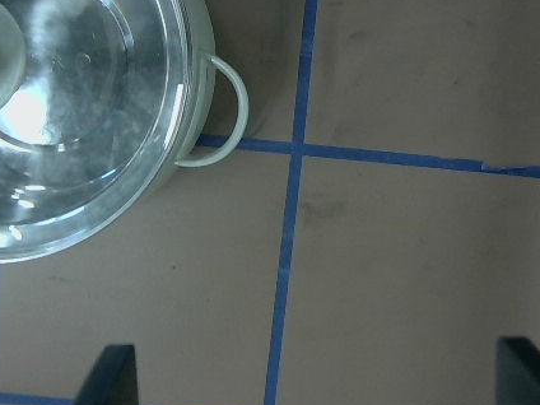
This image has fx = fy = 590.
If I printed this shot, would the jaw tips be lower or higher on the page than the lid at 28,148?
Lower
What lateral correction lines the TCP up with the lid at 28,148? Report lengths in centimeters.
Left by 17.0 cm
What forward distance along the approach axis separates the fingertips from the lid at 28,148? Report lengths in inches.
9.1 in
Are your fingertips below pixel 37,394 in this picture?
No
